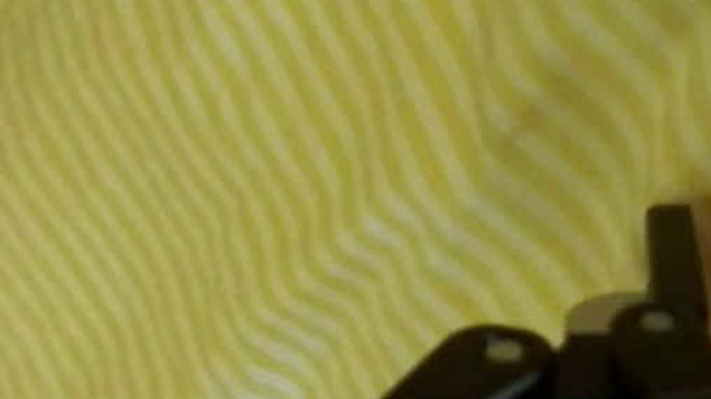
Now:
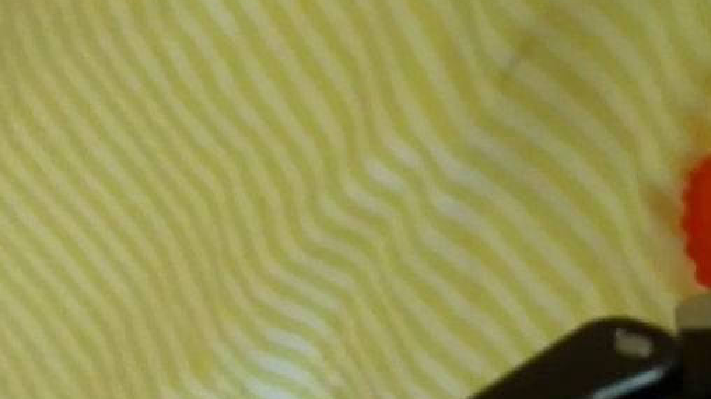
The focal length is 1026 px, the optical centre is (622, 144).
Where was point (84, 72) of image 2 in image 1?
[97, 92]
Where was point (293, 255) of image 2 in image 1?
[283, 297]
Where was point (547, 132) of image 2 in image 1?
[541, 204]
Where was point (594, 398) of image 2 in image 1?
on the gripper
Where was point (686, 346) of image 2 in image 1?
on the gripper
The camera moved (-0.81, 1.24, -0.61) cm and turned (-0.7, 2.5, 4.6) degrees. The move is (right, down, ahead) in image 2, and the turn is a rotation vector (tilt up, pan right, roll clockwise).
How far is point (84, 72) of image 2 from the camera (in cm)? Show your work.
Match in image 1: (97, 92)
Lens distortion: small
Without the rotation = (97, 92) rotated by (0.7, -2.5, -4.6) degrees = (36, 123)
Parallax in y = 123 − 72 = 51 px
Pixels from centre = 123 − 144 = -21 px
Depth = (focal length × move down − pixels from centre × move ahead) / parallax = (1026 × 1.24 − (-21) × (-0.61)) / 51 = (1272.24 − 12.81) / 51 = 1259.43 / 51 = 24.7 cm
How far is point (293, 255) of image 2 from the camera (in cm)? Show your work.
Match in image 1: (283, 297)
Lens distortion: small
Without the rotation = (283, 297) rotated by (0.7, -2.5, -4.6) degrees = (246, 315)
Parallax in y = 315 − 255 = 60 px
Pixels from centre = 315 − 144 = 171 px
Depth = (focal length × move down − pixels from centre × move ahead) / parallax = (1026 × 1.24 − 171 × (-0.61)) / 60 = (1272.24 − (-104.31)) / 60 = 1376.55 / 60 = 22.9 cm
